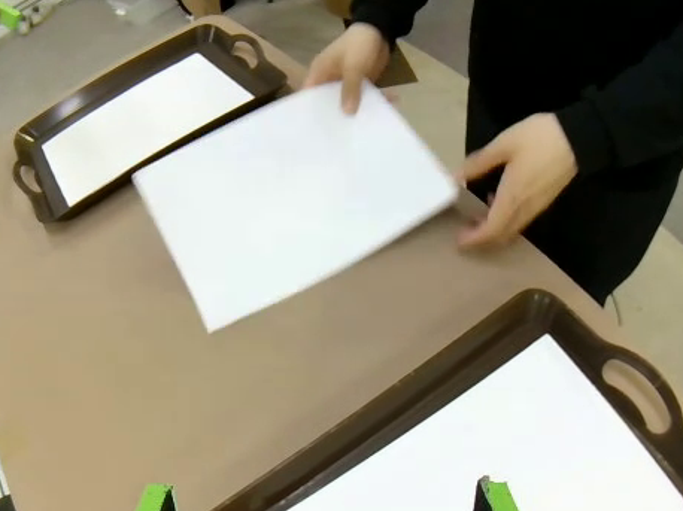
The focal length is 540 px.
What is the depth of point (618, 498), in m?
0.394
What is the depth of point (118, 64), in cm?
79.7
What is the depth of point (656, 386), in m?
0.410
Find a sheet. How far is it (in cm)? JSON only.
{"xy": [282, 197], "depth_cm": 56.0}
